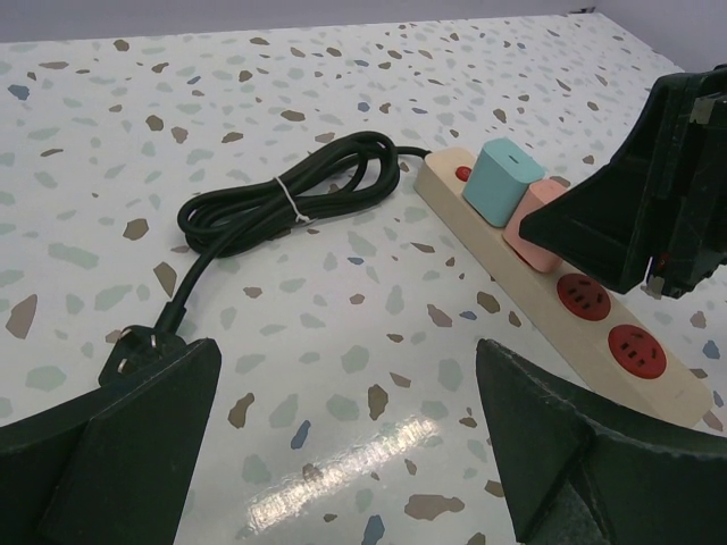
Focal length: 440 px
Query: If I nudge the strip away from the pink plug at (521, 244), which way does it travel in the photo, left or right?
Result: right
Query: If a tape measure were stretched from the teal plug at (504, 182) to the strip, which way would it unroll in the image, left or right?
Result: right
Query: If the camera turned away from the pink plug at (521, 244) by mistake, from which edge of the view would the pink plug at (521, 244) leave, left or right?
Result: right
Query: Suppose the picture is drawn on a screen starting at its bottom row. Which shows up first, the strip or the teal plug at (504, 182)?
Result: the strip
